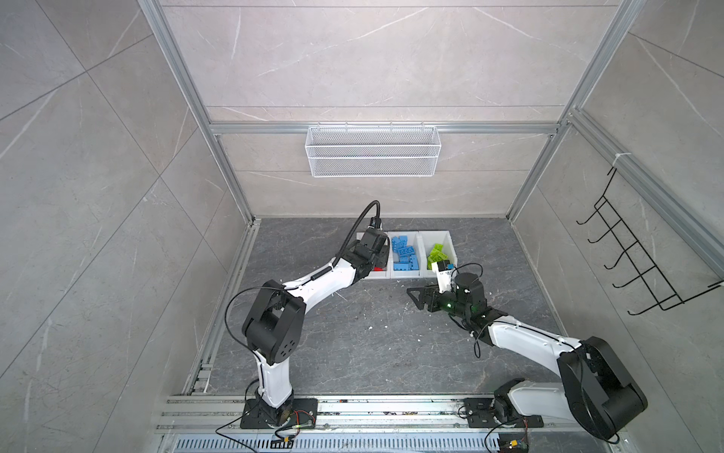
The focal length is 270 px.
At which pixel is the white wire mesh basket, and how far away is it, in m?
(418, 157), 0.896 m
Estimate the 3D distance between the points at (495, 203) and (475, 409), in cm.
82.9
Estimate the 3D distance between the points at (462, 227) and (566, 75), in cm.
60.7
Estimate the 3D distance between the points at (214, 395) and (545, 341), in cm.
86.7
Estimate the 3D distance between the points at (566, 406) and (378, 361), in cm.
48.5
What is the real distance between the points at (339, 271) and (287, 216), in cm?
71.9
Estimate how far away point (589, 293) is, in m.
0.846
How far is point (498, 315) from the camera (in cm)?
65.1
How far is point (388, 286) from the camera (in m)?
1.011
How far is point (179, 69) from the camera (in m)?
0.785
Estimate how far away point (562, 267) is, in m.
0.984
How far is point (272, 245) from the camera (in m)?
1.137
